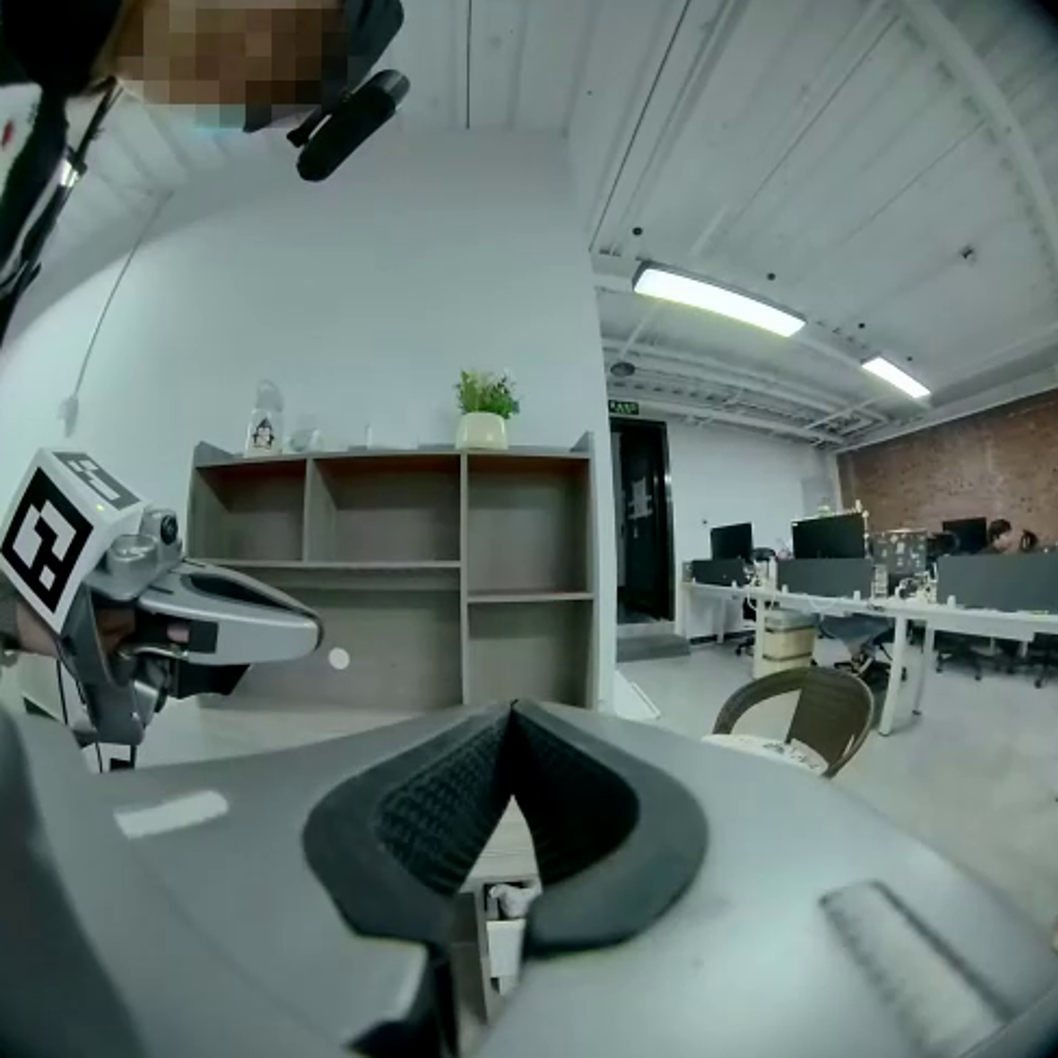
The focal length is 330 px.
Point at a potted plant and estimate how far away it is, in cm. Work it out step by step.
Position in the image: (485, 394)
Edge pixels: (461, 410), (518, 410)
Apparent size = 518 - 461 = 57 px
Actual size: about 11.3 cm
Distance = focal length * actual size / apparent size = 330 * 11.3 / 57 = 65.4 cm
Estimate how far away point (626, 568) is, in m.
4.206
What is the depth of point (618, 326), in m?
2.228
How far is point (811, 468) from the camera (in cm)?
367.4
